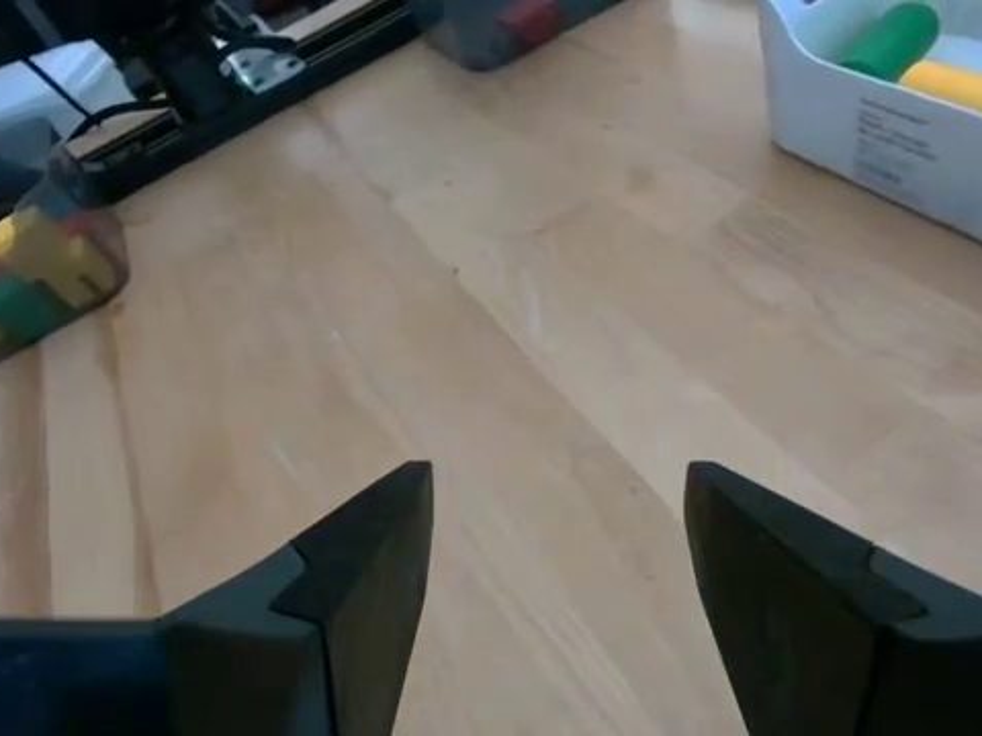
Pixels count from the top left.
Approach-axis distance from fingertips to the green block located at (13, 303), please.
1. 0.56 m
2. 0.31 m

2.

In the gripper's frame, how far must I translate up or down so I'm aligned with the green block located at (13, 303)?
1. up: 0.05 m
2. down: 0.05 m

2.

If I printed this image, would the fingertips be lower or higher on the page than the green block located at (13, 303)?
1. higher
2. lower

2.

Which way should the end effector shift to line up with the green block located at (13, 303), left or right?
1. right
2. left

2.

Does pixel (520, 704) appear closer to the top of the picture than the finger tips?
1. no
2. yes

1.

